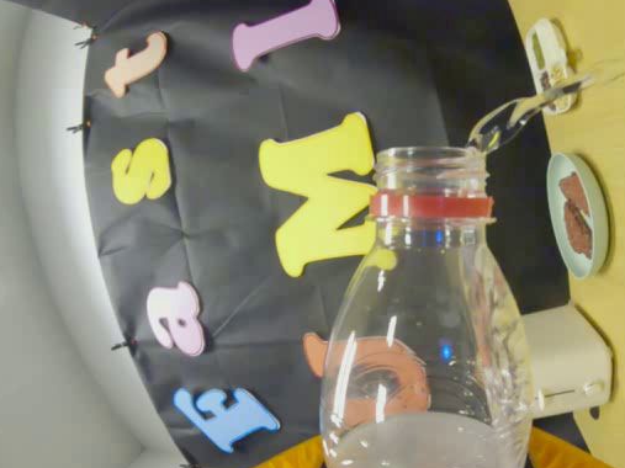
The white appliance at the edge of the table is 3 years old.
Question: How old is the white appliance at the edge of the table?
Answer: 3 years old.

Question: Between the cream-coloured box at (567, 361) and the thin stream at (592, 78), what's the distance? A rough figure will do.
Answer: Just about 424 millimetres.

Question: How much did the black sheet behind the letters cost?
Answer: I can't tell from the photo.

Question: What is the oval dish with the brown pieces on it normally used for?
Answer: Holding or serving food.

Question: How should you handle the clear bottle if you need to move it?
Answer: Grip it gently around the body and keep it upright, since it's open and has liquid in it.

Question: Next, the distance between the small plate at (577, 214) and the point at (567, 340). A rough figure will do.
Answer: Estimated: 212 millimetres.

Question: What's the straight distance from the point at (407, 90) over to the point at (217, 429)? A rough figure will do.
Answer: Estimated: 1240 millimetres.

